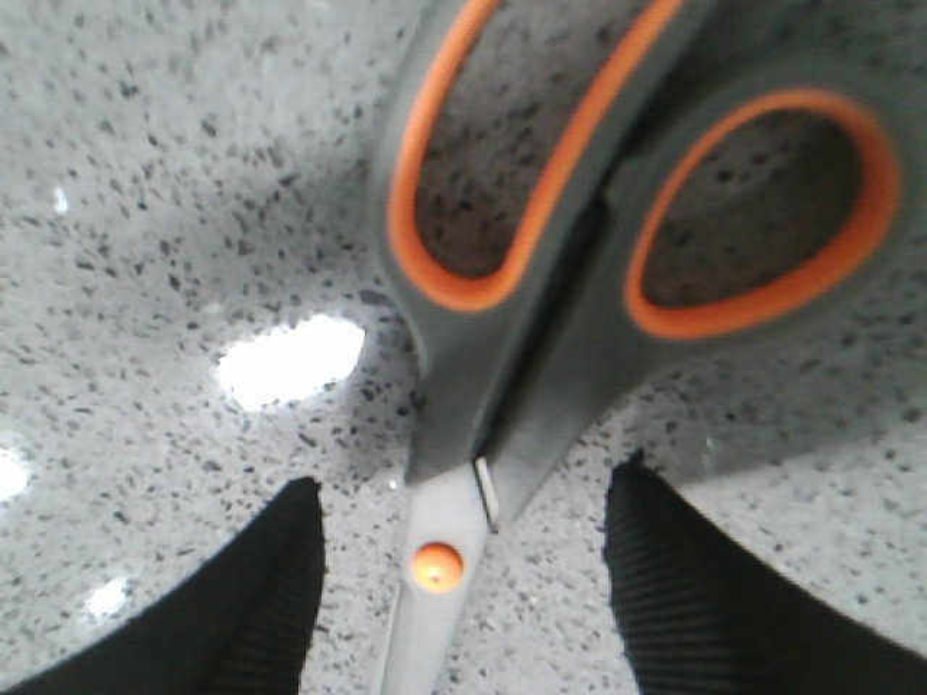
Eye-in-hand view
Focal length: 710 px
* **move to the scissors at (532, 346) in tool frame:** 0.010 m right, 0.026 m up, 0.014 m forward
